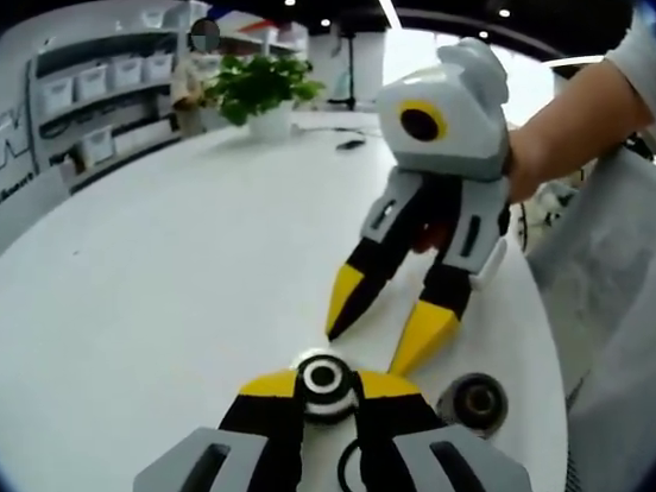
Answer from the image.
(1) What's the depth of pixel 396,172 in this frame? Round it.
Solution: Roughly 18 centimetres
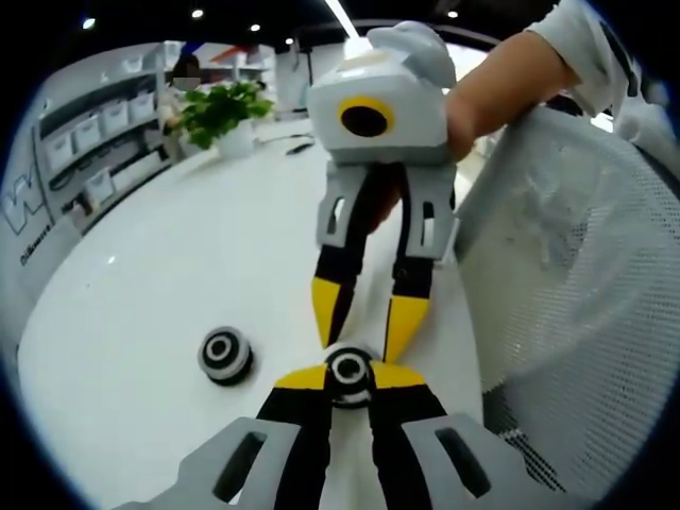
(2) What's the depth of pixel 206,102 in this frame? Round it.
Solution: Roughly 50 centimetres
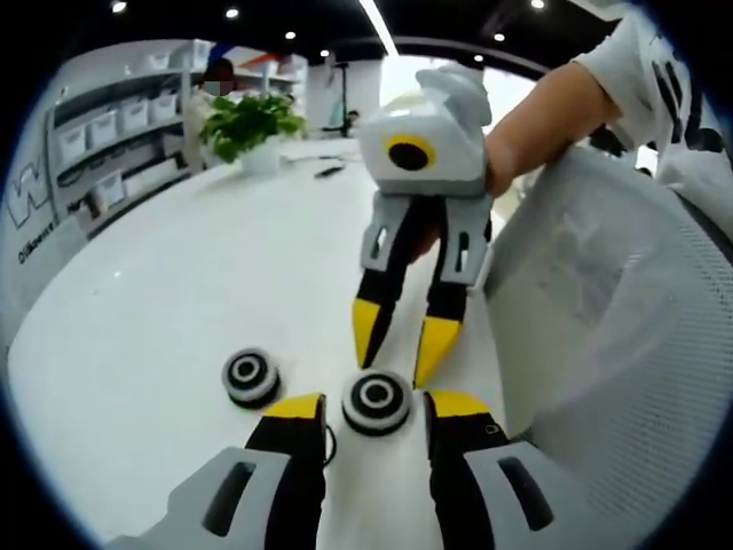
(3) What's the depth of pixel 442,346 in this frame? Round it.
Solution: Roughly 13 centimetres
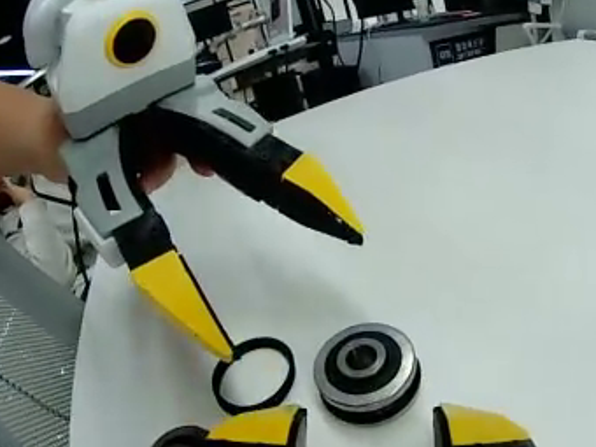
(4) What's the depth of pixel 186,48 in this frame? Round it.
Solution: Roughly 17 centimetres
